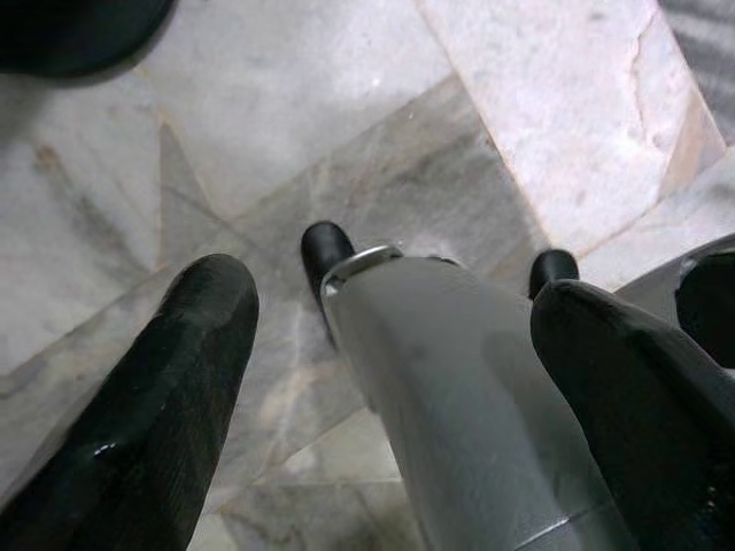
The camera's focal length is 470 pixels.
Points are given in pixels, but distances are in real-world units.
How far is the point at [177, 225] located from the point at [427, 378]?
Answer: Straight-line distance, the point at [177, 225] to the point at [427, 378]: 0.540m.
What's the distance from my viewpoint to the point at [284, 324]?
Answer: The distance from the camera to the point at [284, 324] is 0.613m.
How far is the point at [690, 61] located from the point at [681, 193]?
Answer: As the crow flies, the point at [690, 61] to the point at [681, 193] is 0.179m.
distance from the point at [177, 186] to the point at [84, 138]?
Answer: From the point at [177, 186] to the point at [84, 138] it is 0.123m.
Which one is farther, camera-wise: the point at [681, 193] or the point at [427, 378]?
Answer: Comparing the point at [427, 378] and the point at [681, 193], the more distant object is the point at [681, 193].
Give me the depth of the point at [84, 138].
Answer: The point at [84, 138] is at a depth of 0.565m.
depth from camera for the point at [177, 186]
Answer: Along the camera's viewing axis, the point at [177, 186] is 0.582m out.
